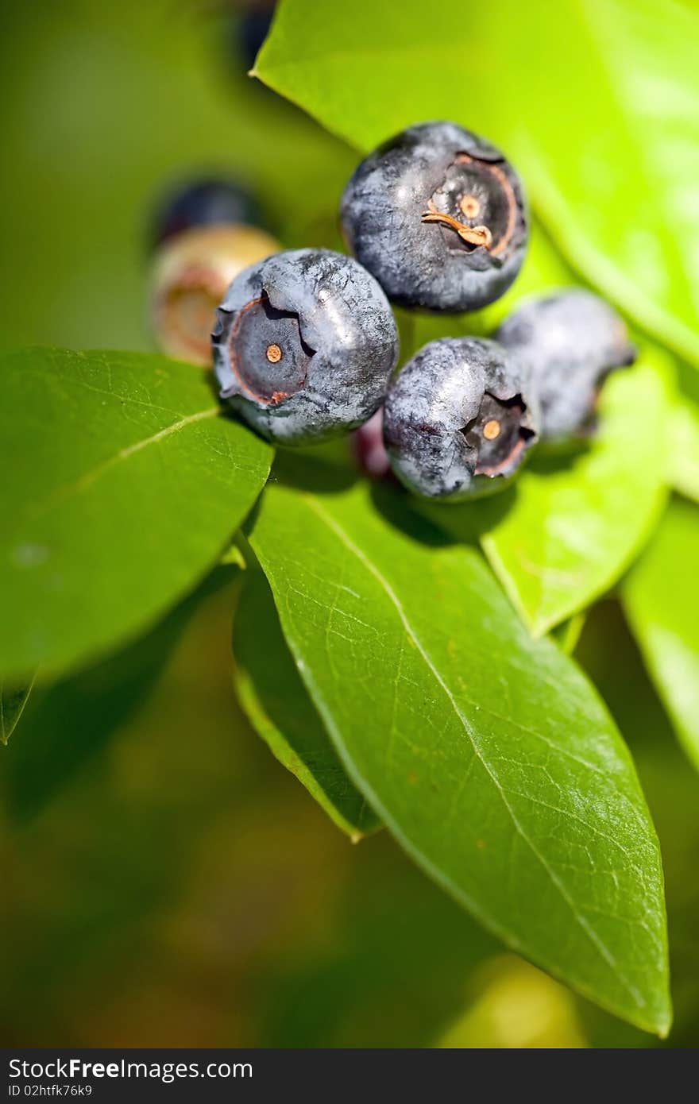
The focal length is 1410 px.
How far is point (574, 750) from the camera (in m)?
0.112
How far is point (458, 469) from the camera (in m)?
0.111
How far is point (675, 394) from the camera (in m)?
0.133
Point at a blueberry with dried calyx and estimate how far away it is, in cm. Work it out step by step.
Location: (305, 345)
Opposite edges: (291, 444), (318, 249)
Size in pixels = √((318 − 291)² + (444 − 249)²) = 197 px
True size ≈ 1.5 cm
Distance from the camera = focal length × true size / size in pixels = 1410 × 1.5 / 197 = 10.7 cm
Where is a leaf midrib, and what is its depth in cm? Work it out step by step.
Location: (480, 755)
Opposite edges: (308, 495), (639, 1007)
Size in pixels = √((639 − 308)² + (1007 − 495)²) = 610 px
True size ≈ 4.4 cm
Distance from the camera = focal length × true size / size in pixels = 1410 × 4.4 / 610 = 10.2 cm
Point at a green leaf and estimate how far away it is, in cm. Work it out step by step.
Location: (470, 741)
Opposite edges: (280, 484), (670, 1015)
Size in pixels = √((670 − 280)² + (1015 − 484)²) = 659 px
True size ≈ 4.9 cm
Distance from the camera = focal length × true size / size in pixels = 1410 × 4.9 / 659 = 10.5 cm
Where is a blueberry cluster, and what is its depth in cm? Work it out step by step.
Location: (349, 328)
Opposite edges: (160, 232), (604, 378)
Size in pixels = √((604 − 160)² + (378 − 232)²) = 467 px
True size ≈ 3.7 cm
Distance from the camera = focal length × true size / size in pixels = 1410 × 3.7 / 467 = 11.2 cm
